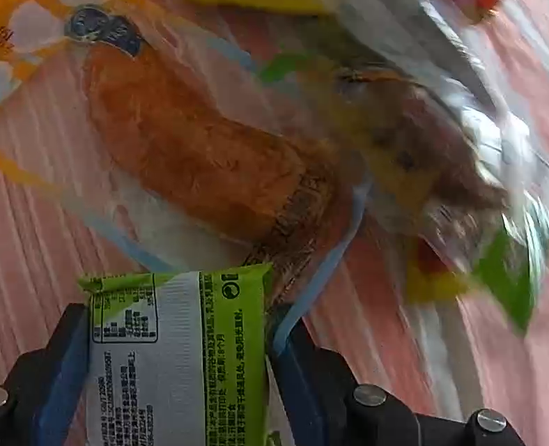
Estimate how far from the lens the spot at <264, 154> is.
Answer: Depth: 0.131 metres.
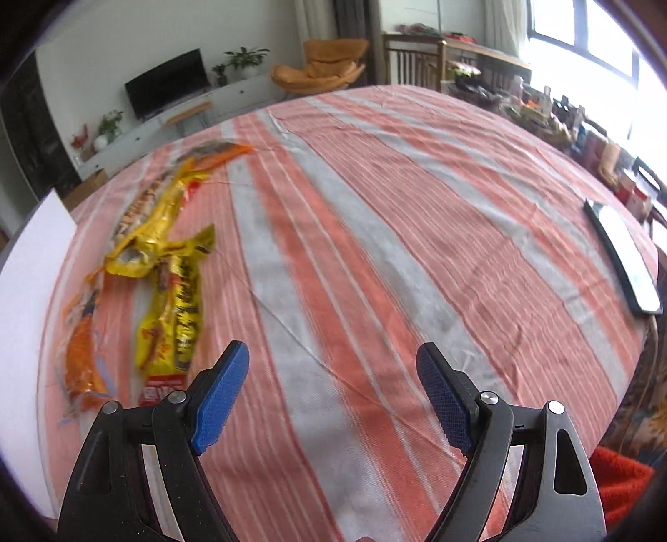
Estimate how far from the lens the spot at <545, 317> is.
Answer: Depth: 0.130 metres.
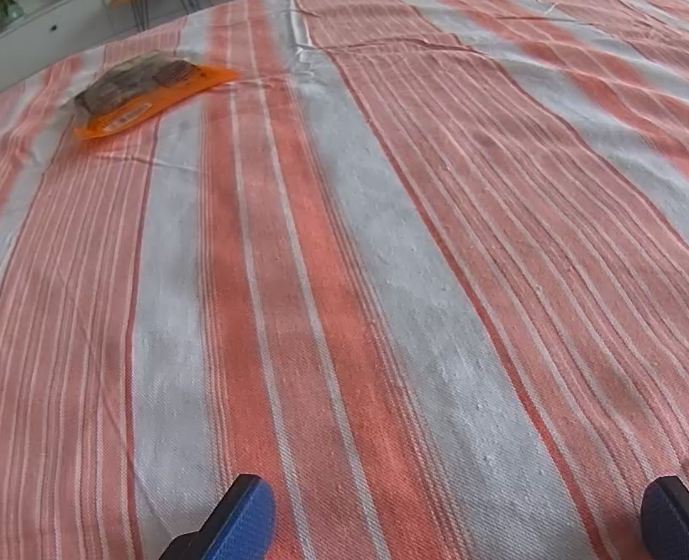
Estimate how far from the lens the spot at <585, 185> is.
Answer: Depth: 0.189 metres.
